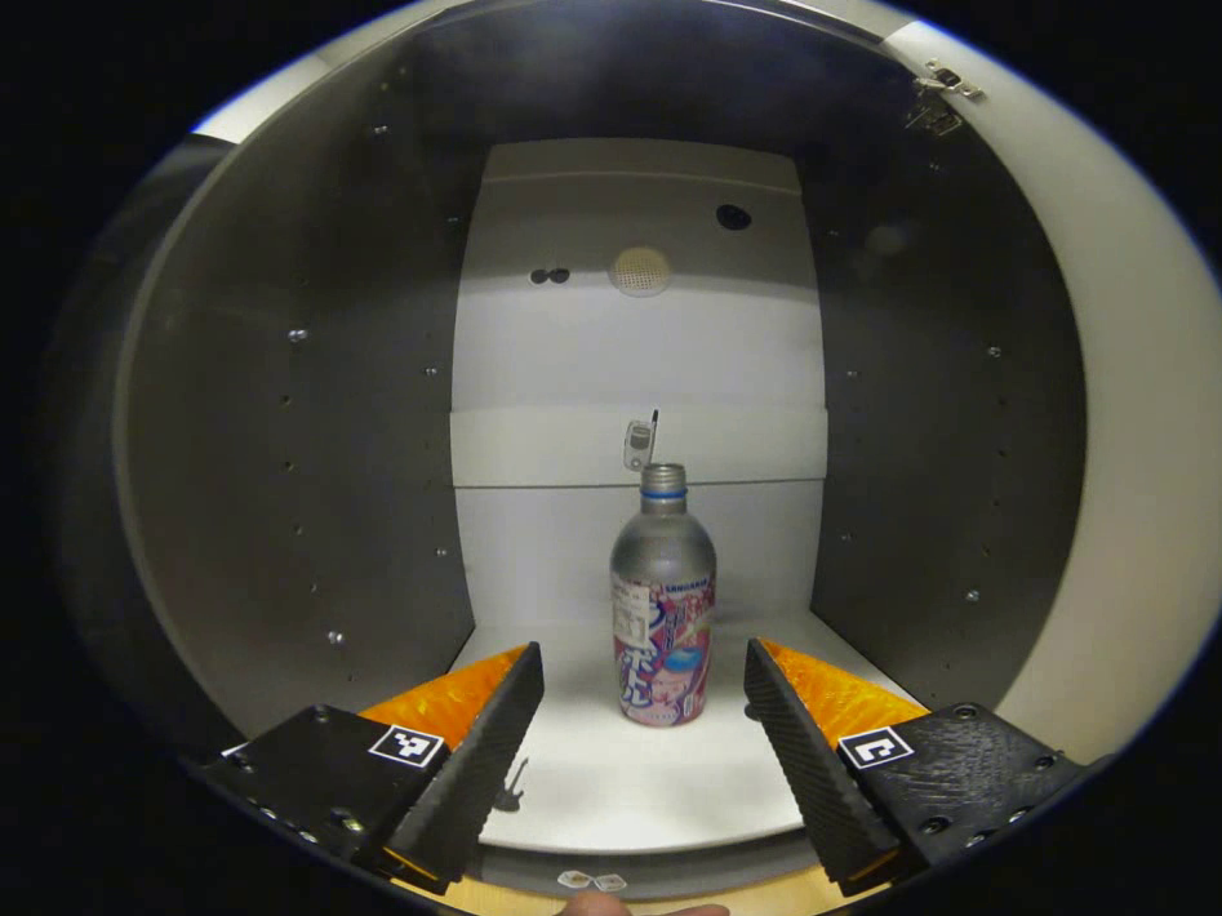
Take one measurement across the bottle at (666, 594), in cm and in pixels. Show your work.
True size ≈ 5.6 cm
Edges: (611, 594), (715, 594)
Size in pixels = 715 - 611 = 104 px
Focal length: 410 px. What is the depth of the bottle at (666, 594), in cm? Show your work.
Depth = focal length × true size / size in pixels = 410 × 5.6 / 104 = 22.1 cm
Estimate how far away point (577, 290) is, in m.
0.328
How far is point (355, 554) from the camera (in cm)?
17.2
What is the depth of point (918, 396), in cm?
22.5
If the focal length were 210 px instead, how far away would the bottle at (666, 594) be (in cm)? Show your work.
Depth = focal length × true size / size in pixels = 210 × 5.6 / 104 = 11.3 cm
